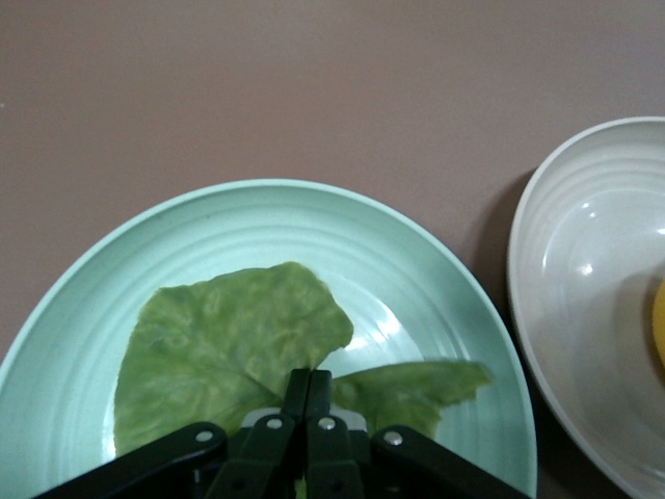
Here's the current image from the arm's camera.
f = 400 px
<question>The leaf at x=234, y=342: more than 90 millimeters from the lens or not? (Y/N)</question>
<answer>Y.</answer>
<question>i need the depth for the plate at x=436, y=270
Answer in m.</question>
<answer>It's roughly 0.172 meters from the lens.</answer>
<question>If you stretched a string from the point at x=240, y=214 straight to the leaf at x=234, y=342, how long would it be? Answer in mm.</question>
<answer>54 millimeters or so.</answer>
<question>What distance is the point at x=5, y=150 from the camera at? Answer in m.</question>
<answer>Roughly 0.195 meters.</answer>
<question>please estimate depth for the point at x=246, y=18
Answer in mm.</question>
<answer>236 millimeters, roughly.</answer>
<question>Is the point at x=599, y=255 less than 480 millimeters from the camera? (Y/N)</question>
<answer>Y.</answer>
